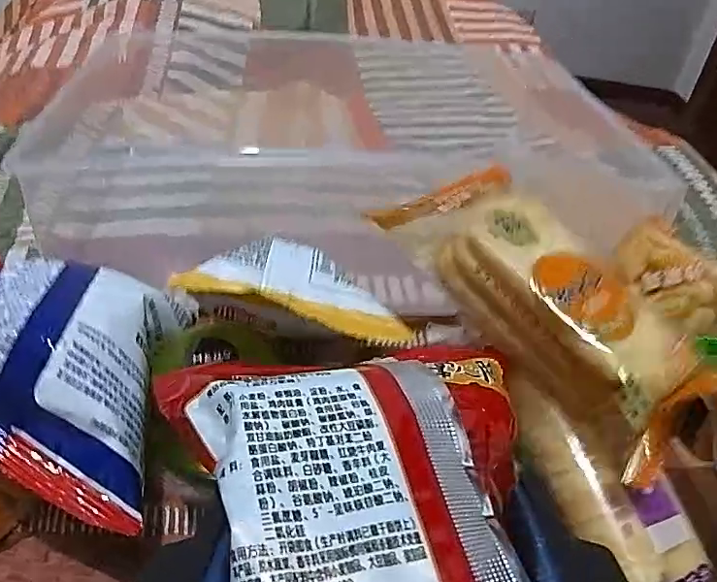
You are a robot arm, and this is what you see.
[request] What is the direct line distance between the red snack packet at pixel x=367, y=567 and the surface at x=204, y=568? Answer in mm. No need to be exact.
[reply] Roughly 26 millimetres in a straight line.
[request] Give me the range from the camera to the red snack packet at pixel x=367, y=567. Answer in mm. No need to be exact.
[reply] About 88 millimetres.
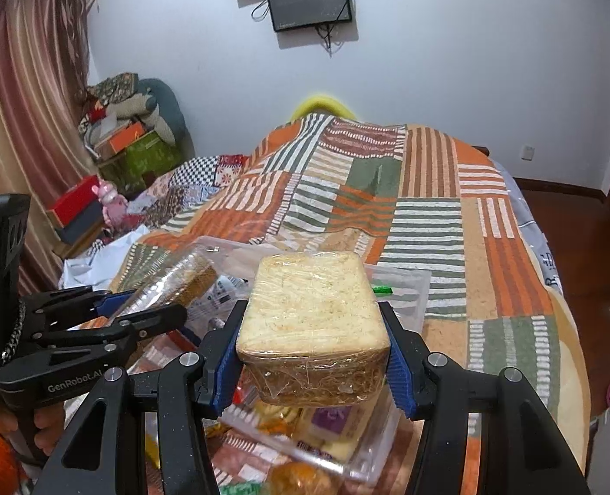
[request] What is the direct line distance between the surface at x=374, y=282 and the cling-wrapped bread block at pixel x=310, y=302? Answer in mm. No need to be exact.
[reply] Roughly 122 millimetres in a straight line.
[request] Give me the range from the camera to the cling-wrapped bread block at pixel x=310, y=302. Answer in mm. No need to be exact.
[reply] About 108 millimetres.
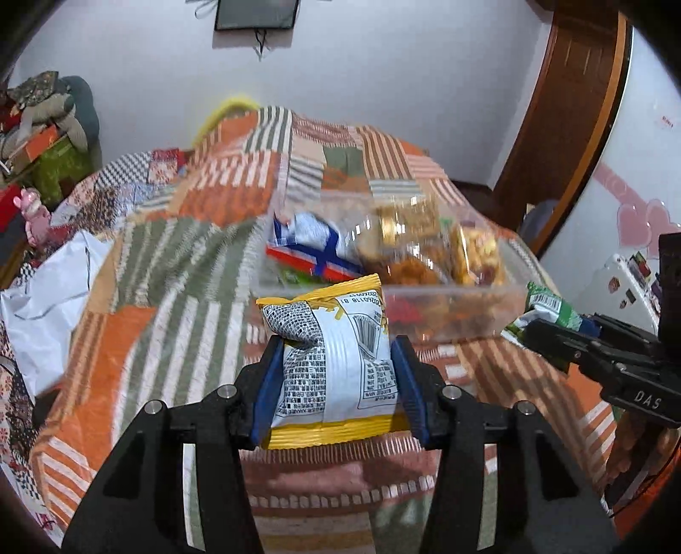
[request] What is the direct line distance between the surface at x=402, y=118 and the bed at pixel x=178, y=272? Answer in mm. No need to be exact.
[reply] Roughly 1680 millimetres in a straight line.
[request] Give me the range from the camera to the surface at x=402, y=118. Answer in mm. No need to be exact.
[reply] About 1446 millimetres.
